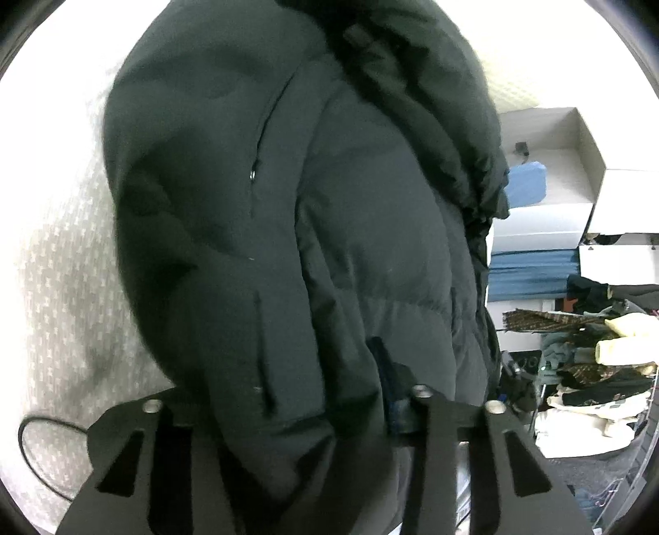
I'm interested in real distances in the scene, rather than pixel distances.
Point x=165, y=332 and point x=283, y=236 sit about 56 mm from each other.
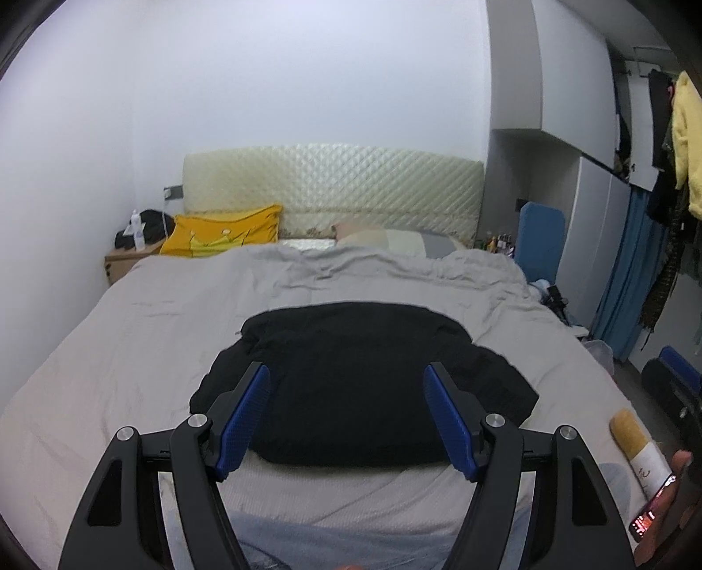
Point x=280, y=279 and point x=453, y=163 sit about 1163 mm from each other.
